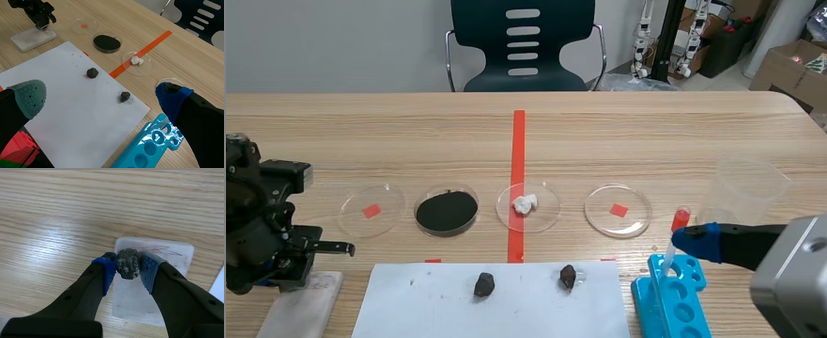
- Is the white streak plate at <175, 257> nearer to the point the photo was taken from than the point at <87, 254>? Write 1 for yes and 0 for no.
- 1
- Is it the point at <15, 298> or the dark grey speckled mineral at <127, 263> that's closer to the camera? Answer in a sentence.
- For the point at <15, 298> versus the dark grey speckled mineral at <127, 263>, closer to the camera is the dark grey speckled mineral at <127, 263>.
- Determine whether the point at <68, 190> is positioned at a distance of less than 50 millimeters from the camera. Write 1 for yes and 0 for no.
- 0
- Tell me the distance from the viewpoint to the point at <80, 220>. Answer in a sentence.
- From where the picture was taken, the point at <80, 220> is about 125 millimeters away.
- Camera-to-point at <5, 317> range? Answer in a sentence.
- The depth of the point at <5, 317> is 246 millimeters.
- Tell me if the point at <66, 214> is nearer to the camera than 200 millimeters. Write 1 for yes and 0 for no.
- 1
